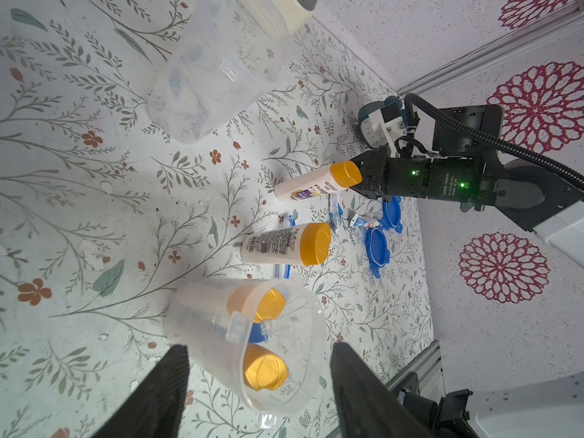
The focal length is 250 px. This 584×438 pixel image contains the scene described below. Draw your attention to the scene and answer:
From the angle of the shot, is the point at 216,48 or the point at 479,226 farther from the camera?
the point at 479,226

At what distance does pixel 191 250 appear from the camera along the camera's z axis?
0.837ft

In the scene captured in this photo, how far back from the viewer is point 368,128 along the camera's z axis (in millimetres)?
513

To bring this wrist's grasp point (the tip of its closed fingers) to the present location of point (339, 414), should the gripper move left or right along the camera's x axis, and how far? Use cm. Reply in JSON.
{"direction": "right", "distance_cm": 2.6}

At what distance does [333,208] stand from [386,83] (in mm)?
478

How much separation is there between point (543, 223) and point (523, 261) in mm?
475

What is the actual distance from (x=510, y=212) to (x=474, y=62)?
59.8 centimetres

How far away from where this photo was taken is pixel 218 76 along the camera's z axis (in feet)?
0.55

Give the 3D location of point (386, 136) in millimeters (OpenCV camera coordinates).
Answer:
(153, -128, 423)

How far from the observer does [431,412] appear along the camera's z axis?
0.07m

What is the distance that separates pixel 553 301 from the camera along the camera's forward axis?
64.6 centimetres

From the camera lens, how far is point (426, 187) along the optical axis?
38.1cm

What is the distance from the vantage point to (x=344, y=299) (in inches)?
17.35

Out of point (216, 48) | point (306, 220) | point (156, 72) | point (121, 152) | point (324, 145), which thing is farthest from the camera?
point (324, 145)

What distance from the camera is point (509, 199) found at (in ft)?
1.07

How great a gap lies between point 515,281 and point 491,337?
0.505 feet

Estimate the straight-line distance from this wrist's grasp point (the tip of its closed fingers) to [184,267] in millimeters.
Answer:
184

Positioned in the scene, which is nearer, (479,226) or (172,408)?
(172,408)

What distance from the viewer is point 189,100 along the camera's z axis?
7.78 inches

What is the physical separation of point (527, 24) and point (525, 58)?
0.226ft

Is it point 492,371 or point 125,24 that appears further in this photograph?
point 492,371

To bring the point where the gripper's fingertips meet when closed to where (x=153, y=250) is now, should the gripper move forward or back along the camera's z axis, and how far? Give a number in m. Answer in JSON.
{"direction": "forward", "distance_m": 0.132}

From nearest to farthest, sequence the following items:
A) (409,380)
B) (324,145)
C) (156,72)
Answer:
(409,380) < (156,72) < (324,145)

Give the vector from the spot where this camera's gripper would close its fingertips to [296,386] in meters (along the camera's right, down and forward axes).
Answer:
(0.012, 0.061, 0.079)

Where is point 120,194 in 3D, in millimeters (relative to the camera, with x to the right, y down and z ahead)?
(-159, -21, 212)

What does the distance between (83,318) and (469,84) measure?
0.99 meters

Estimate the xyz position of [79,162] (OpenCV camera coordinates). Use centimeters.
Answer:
(-18.3, -4.6, 19.2)
